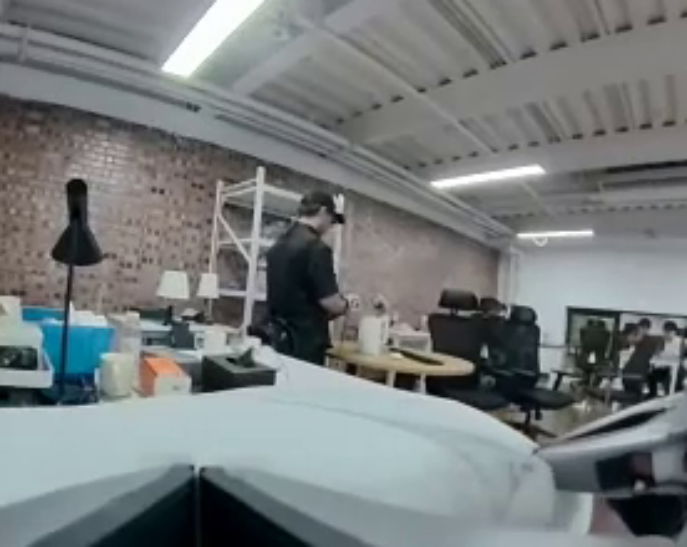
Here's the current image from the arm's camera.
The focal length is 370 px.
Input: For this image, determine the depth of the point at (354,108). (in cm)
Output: 383.4
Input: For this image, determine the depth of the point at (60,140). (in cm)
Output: 218.1
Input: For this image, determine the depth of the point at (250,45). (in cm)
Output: 256.1
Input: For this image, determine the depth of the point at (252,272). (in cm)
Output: 271.1
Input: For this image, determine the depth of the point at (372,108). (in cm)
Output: 385.0
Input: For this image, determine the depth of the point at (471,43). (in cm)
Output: 278.0
